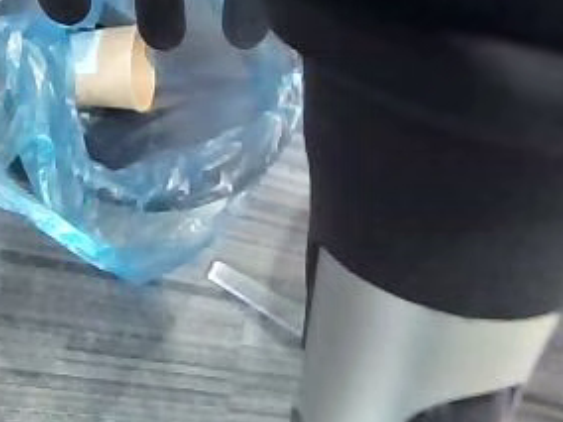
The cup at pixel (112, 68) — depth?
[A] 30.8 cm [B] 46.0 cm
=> [B] 46.0 cm
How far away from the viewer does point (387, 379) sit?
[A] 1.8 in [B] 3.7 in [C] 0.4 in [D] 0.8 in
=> [B] 3.7 in
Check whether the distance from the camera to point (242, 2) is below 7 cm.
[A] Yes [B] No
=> [B] No
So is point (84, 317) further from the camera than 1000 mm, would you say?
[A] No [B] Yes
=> [A] No
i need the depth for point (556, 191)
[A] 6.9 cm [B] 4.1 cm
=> [A] 6.9 cm
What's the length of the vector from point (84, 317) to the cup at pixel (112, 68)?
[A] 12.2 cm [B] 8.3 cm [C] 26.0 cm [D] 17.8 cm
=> [C] 26.0 cm
